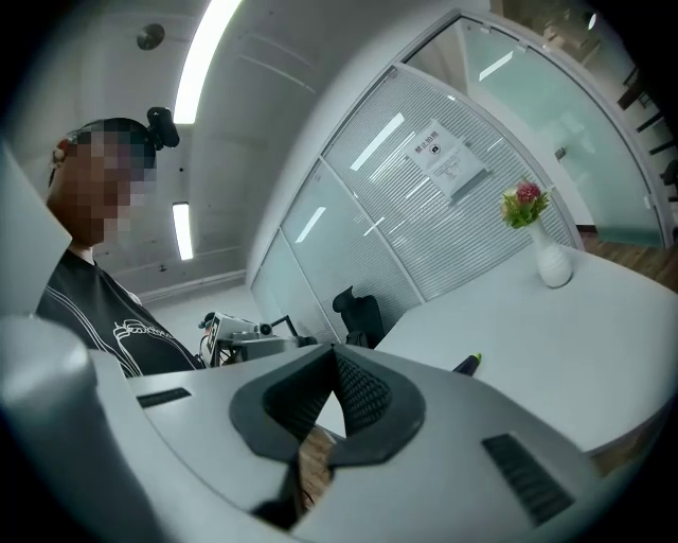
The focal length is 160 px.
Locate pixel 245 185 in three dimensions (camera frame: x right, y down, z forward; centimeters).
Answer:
(-168.4, -149.6, 249.3)

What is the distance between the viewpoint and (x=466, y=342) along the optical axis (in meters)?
0.40

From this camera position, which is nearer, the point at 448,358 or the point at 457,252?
the point at 448,358

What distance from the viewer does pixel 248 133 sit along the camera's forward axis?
1.80m

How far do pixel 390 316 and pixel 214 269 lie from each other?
13.234 ft

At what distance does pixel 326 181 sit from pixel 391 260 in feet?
3.27

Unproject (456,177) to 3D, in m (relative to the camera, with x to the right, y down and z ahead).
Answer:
(0.747, -0.566, 0.798)

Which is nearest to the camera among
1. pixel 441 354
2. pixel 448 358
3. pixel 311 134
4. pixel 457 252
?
pixel 448 358

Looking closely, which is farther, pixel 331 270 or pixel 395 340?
pixel 331 270

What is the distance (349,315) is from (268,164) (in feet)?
7.93

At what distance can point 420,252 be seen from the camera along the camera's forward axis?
1071 mm

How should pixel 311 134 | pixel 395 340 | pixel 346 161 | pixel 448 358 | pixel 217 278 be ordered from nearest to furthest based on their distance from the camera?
pixel 448 358 → pixel 395 340 → pixel 346 161 → pixel 311 134 → pixel 217 278

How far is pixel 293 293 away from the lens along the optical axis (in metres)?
2.27

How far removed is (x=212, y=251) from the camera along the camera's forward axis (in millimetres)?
3027

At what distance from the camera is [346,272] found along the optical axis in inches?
61.23

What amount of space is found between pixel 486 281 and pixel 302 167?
1984mm

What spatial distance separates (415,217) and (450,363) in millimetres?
948

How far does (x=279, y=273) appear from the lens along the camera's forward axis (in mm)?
2435

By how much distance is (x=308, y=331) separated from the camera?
7.317 ft

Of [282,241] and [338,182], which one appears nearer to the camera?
[338,182]

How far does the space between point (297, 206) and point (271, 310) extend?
2087 millimetres

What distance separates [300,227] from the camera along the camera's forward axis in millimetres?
1883

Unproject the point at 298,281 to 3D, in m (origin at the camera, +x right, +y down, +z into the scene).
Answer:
(-0.538, 0.195, 2.133)
